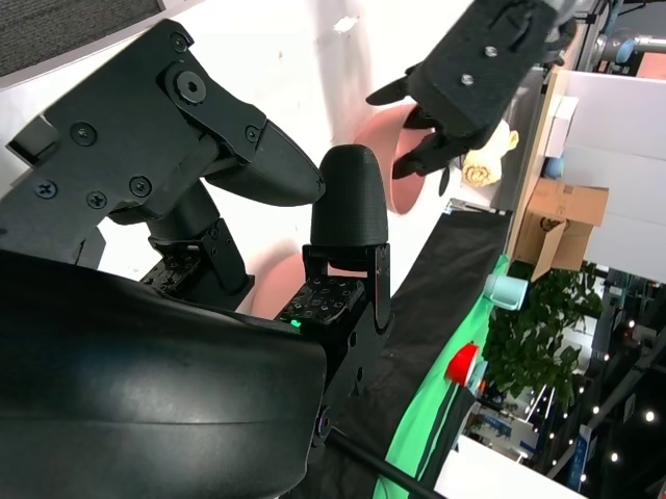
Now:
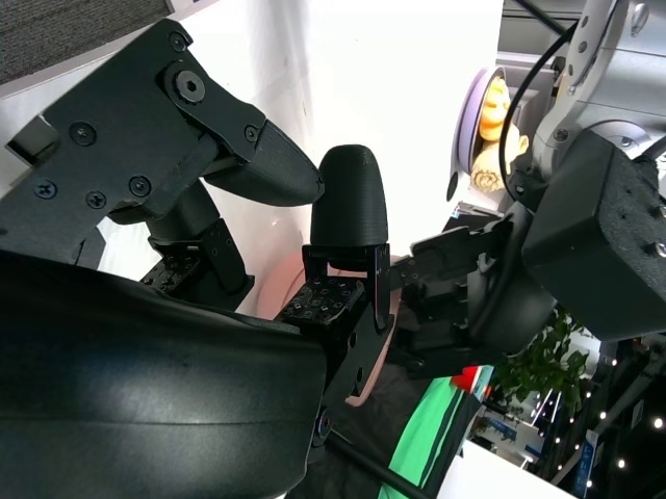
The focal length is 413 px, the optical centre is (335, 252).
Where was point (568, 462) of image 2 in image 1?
[562, 456]
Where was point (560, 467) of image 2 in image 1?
[554, 462]
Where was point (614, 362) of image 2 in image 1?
[606, 357]
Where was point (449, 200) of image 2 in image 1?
[441, 196]
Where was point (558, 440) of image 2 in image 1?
[552, 435]
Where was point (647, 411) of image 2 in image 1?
[639, 404]
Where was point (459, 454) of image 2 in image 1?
[454, 449]
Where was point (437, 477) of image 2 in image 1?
[433, 470]
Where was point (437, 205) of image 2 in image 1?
[429, 201]
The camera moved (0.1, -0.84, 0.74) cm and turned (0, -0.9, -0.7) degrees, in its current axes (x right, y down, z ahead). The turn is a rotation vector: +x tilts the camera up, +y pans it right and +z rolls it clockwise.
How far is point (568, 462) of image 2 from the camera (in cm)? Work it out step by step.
In image 1: (562, 456)
Lens distortion: small
Corrected for the turn = (562, 456) rotated by (0, 0.9, 0.7) degrees = (568, 461)
Shift in y = 461 - 462 = -1 px, too small to triangulate
Depth: about 494.4 cm
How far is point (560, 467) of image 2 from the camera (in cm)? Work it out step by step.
In image 1: (554, 462)
Lens distortion: small
Corrected for the turn = (554, 462) rotated by (0, 0.9, 0.7) degrees = (560, 467)
Shift in x = 560 - 560 = 0 px, too small to triangulate
Depth: about 497.4 cm
